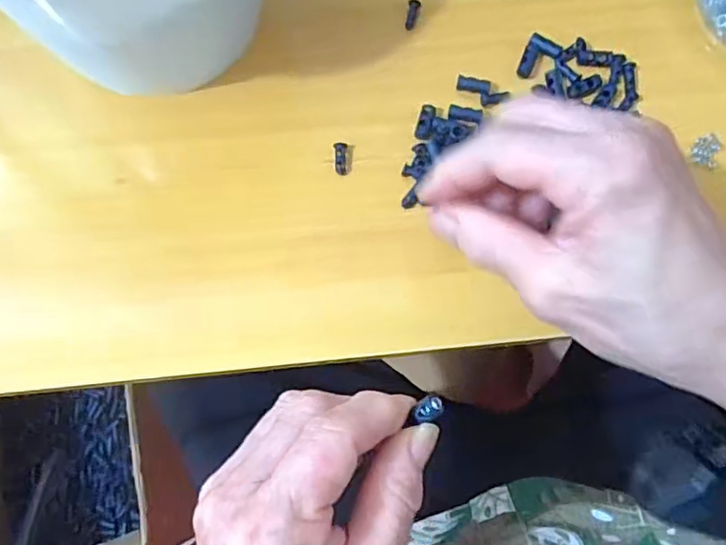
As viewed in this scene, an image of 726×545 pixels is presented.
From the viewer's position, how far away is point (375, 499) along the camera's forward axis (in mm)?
198

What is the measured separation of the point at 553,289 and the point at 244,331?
0.953 ft

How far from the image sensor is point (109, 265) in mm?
386

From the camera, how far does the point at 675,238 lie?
179mm

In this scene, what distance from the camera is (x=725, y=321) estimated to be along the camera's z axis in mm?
183

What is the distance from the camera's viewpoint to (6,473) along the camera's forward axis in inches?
25.96

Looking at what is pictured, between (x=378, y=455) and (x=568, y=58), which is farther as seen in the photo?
(x=568, y=58)

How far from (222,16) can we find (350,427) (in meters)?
0.239

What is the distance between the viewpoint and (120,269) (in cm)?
39.2

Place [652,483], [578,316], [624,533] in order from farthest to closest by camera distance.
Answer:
[624,533] > [652,483] > [578,316]

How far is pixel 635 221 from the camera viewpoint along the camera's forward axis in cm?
18.1

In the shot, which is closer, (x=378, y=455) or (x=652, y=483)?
(x=378, y=455)

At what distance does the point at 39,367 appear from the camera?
13.44 inches

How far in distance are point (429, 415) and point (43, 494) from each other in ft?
2.120

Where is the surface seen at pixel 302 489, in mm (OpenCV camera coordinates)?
(-18, 65, 176)

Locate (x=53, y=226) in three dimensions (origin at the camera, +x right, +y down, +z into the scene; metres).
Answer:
(-0.190, -0.028, 0.361)

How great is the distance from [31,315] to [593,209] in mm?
313

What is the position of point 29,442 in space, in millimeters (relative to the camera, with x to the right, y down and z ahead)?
(-388, 197, 681)

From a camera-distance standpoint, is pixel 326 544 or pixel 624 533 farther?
pixel 624 533

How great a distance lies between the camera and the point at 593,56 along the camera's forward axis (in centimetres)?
32.6

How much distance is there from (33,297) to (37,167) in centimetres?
8.0

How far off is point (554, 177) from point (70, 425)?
70.6 centimetres

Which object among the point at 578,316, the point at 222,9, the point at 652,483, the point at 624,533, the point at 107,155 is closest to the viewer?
the point at 578,316
